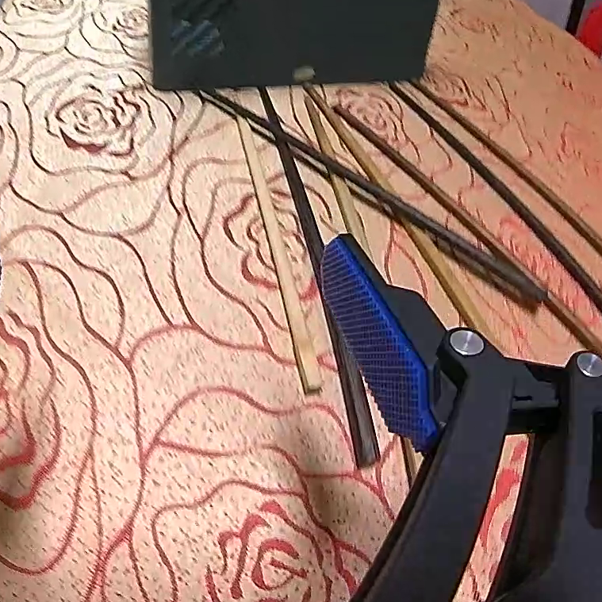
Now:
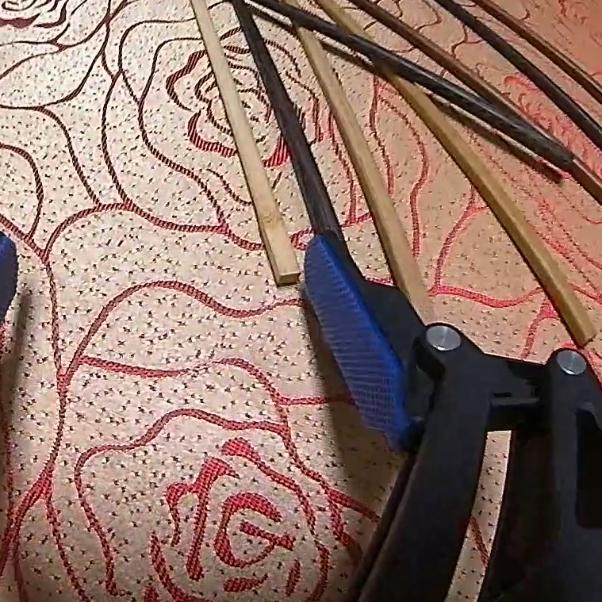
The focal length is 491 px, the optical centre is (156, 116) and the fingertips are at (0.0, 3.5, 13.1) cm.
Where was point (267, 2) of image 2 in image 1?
[307, 149]
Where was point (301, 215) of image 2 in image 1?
[325, 340]
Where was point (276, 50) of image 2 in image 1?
[313, 195]
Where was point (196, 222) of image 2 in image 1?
[246, 343]
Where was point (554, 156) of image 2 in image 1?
[530, 291]
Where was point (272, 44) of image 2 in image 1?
[310, 189]
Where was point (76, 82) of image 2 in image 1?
[147, 215]
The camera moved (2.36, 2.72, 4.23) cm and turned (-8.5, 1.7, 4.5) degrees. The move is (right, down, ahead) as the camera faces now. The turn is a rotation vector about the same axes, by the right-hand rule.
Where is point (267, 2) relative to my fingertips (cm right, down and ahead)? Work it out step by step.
Match in image 1: (307, 149)
Lens distortion: too large to triangulate
Depth: about 22.4 cm
Right of the camera: about 5.3 cm
Down from the camera: about -5.4 cm
Offset = (right, down, depth) - fingertips = (5.3, -5.4, 22.4) - (0.0, 3.5, 13.1) = (5.3, -8.9, 9.3) cm
Would the fingertips close on that exact spot? no
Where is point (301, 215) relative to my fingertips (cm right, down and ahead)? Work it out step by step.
Match in image 1: (325, 340)
Lens distortion: too large to triangulate
Depth: about 14.5 cm
Right of the camera: about 4.5 cm
Down from the camera: about 3.1 cm
Offset = (right, down, depth) - fingertips = (4.5, 3.1, 14.5) - (0.0, 3.5, 13.1) = (4.5, -0.4, 1.4) cm
Would the fingertips close on that exact spot? maybe
